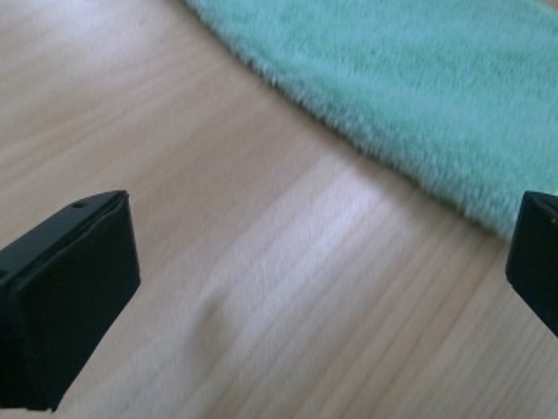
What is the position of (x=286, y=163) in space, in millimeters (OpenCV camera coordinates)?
(3, -19, 154)

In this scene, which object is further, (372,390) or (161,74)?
(161,74)

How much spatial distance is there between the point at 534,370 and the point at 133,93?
0.624ft

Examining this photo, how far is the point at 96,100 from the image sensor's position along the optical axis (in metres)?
0.175

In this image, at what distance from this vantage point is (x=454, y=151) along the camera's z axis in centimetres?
14.6

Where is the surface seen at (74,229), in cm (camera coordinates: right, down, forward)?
(-3.6, 0.4, 6.9)

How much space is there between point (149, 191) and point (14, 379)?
9.9 cm

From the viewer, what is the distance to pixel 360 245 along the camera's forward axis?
0.137 m

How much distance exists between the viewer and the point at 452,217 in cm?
13.9

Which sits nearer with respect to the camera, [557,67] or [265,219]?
[265,219]

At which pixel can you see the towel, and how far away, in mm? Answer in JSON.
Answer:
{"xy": [452, 96], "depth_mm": 160}

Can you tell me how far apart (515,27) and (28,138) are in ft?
0.764

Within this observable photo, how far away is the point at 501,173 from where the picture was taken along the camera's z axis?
0.140 meters

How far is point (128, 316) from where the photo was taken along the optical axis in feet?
0.431

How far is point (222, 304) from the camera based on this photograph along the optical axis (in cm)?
13.1

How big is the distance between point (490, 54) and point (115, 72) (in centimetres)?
17.6

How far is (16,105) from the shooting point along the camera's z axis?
0.176 metres

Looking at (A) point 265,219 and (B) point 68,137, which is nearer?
(A) point 265,219
